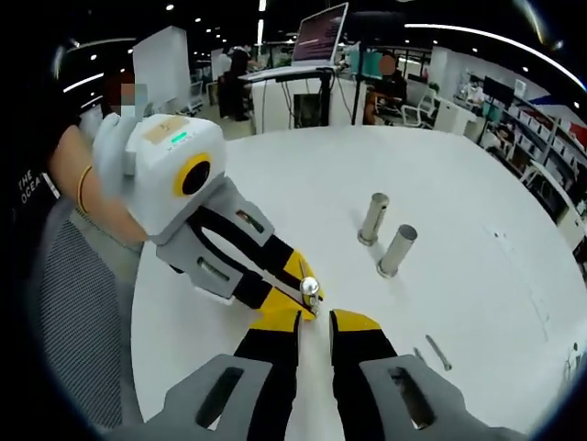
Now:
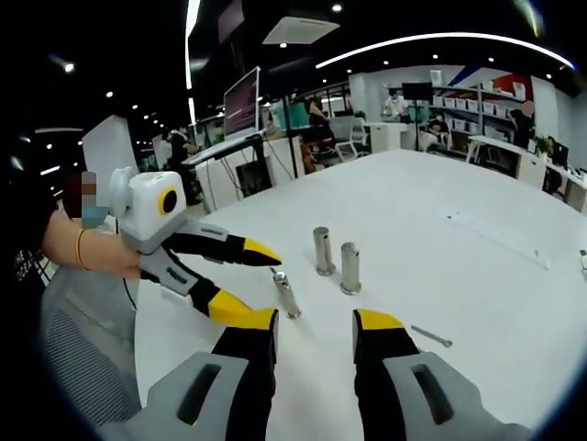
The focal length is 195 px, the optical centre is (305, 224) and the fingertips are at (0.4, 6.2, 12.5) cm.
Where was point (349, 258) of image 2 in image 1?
[401, 243]
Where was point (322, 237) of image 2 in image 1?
[379, 206]
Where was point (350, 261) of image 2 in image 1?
[401, 246]
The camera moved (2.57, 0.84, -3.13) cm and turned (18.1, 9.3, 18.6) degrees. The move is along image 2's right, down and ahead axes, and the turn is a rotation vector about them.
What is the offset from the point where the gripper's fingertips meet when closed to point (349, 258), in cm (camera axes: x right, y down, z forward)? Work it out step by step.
Same point in image 1: (401, 243)
Lens distortion: too large to triangulate
Depth by eye ≈ 19.4 cm
Right of the camera ≈ 4.5 cm
Down from the camera ≈ 3.5 cm
From the fingertips = (right, down, depth) − fingertips = (4.5, 3.5, 19.4) − (0.4, 6.2, 12.5) = (4.1, -2.7, 6.9) cm
Between the fingers? no
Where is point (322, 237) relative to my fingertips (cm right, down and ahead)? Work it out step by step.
Same point in image 1: (379, 206)
Lens distortion: too large to triangulate
Depth by eye ≈ 22.8 cm
Right of the camera = (x − centre x) × depth / focal length = (322 − 305) × 22.8 / 195 = 2.0 cm
Down from the camera = (y − centre y) × depth / focal length = (237 − 224) × 22.8 / 195 = 1.5 cm
From the fingertips = (right, down, depth) − fingertips = (2.0, 1.5, 22.8) − (0.4, 6.2, 12.5) = (1.6, -4.7, 10.3) cm
Between the fingers? no
